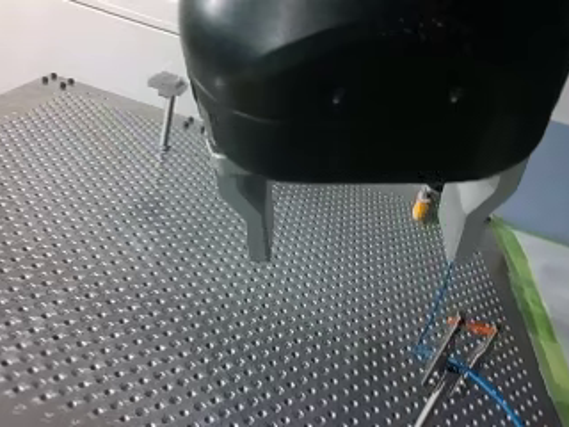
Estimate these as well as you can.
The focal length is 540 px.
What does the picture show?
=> A black robot gripper with grey fingers hangs over a metal table covered in a grid of holes, with a few tools and a blue cable on it.
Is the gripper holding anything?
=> No, it's empty.
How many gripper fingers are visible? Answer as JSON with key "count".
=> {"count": 2}
For this image, is the spot at 440,394 less than 200 mm away from the camera? Yes or no?
=> No
